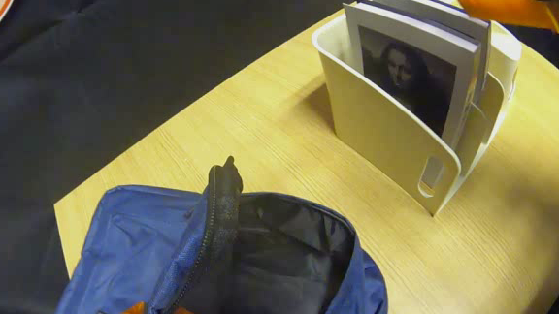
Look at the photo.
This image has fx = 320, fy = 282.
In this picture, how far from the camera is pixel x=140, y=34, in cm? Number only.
42.8
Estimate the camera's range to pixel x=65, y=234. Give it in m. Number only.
0.502
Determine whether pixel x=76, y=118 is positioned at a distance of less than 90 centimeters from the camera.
yes
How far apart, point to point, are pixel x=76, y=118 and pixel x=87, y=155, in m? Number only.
0.111
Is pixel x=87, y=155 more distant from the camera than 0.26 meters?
yes
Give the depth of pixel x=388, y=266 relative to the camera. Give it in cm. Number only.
37.6
